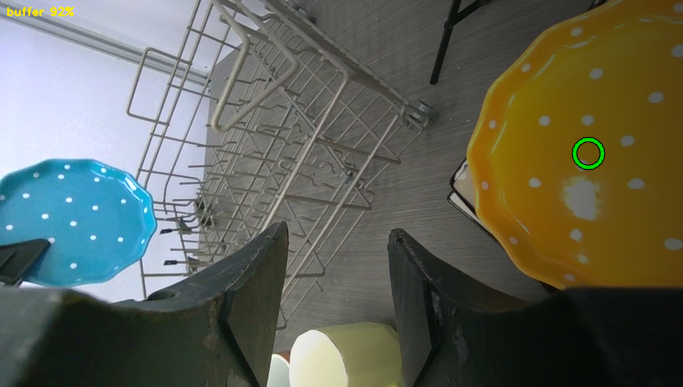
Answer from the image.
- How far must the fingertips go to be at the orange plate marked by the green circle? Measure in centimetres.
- Around 19.6 centimeters, I'd say.
